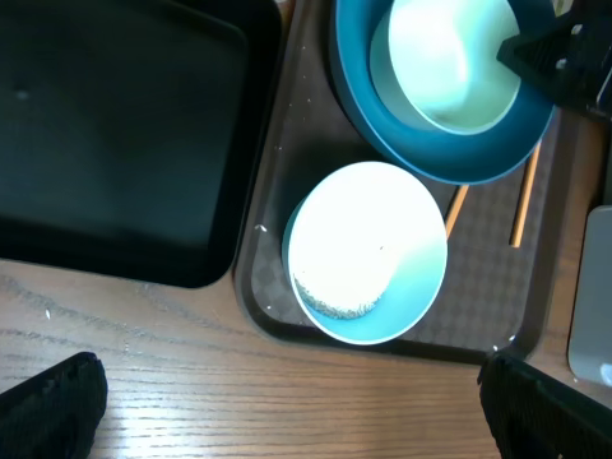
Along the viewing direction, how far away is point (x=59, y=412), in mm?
About 77 millimetres

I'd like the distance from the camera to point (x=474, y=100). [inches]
About 13.1 inches

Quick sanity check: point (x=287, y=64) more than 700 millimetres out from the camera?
No

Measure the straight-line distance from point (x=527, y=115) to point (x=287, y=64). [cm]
About 19.6 centimetres

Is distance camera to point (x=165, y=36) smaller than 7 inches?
No

